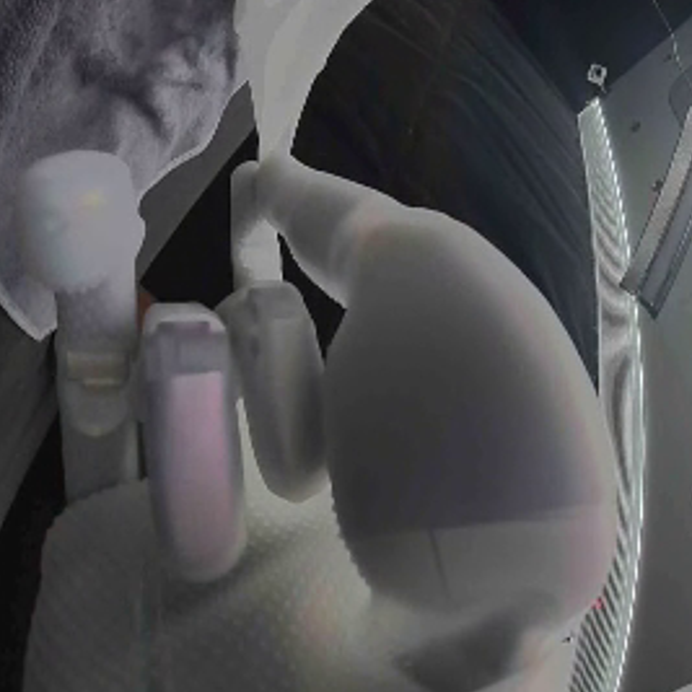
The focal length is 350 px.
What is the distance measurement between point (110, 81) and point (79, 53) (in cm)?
2.7

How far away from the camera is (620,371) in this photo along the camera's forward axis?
51.54 inches

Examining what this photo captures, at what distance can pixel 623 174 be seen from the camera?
1546mm

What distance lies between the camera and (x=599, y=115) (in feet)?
5.863

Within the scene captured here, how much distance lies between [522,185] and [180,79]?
152.2 cm

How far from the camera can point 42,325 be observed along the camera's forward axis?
6.51 inches

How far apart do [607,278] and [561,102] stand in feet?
3.524

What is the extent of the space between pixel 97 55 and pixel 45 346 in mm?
174

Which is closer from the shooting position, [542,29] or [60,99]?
[60,99]

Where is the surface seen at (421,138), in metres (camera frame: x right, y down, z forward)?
(0.259, -0.547, 1.063)

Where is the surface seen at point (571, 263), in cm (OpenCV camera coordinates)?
(106.5, -27.4, 143.3)

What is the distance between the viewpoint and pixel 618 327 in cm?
137.8

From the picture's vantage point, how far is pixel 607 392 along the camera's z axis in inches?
51.92

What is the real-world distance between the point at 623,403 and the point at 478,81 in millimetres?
1318

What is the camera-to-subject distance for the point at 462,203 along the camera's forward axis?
1111 millimetres

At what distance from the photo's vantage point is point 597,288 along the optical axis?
1524mm

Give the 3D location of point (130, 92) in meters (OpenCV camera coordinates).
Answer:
(-0.106, -0.096, 0.130)

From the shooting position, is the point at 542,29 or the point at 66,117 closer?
the point at 66,117

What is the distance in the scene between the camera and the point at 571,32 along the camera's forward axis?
5.166 feet

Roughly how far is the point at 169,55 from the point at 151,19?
3.2 cm
